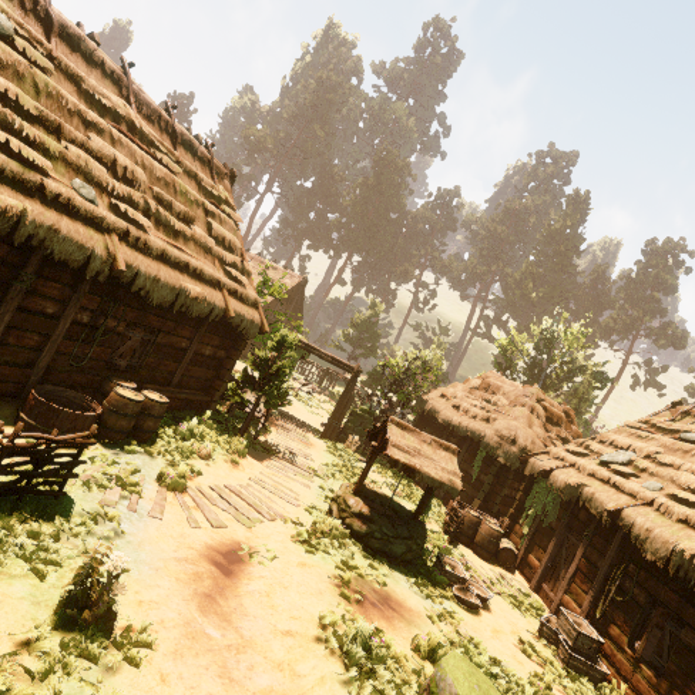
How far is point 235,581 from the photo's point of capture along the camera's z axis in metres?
7.27

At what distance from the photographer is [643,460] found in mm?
13368

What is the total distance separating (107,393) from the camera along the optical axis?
1026cm

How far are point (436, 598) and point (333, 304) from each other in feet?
224

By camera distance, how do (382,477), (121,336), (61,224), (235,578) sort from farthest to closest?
(382,477) → (121,336) → (61,224) → (235,578)

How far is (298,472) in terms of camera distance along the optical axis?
560 inches

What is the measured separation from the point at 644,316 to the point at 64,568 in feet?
213

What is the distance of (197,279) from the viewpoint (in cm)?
1257

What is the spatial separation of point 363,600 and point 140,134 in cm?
1240

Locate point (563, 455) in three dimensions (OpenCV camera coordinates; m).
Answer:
(7.73, 3.83, 15.96)

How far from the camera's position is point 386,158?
6011 centimetres

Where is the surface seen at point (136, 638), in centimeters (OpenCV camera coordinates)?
(-237, 328, 530)

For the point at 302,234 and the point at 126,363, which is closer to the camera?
the point at 126,363

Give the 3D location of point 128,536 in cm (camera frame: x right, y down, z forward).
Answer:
(-332, 287, 717)

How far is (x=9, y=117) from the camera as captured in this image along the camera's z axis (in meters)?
8.20

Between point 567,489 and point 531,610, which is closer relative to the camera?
point 531,610

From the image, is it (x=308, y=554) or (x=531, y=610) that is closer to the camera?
(x=308, y=554)

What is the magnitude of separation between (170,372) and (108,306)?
3253 mm

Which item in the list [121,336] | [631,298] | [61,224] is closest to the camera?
[61,224]

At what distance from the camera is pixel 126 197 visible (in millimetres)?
10724

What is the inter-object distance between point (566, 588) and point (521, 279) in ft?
181

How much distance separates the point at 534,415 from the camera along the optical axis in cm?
1911

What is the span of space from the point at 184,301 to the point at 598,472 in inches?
510
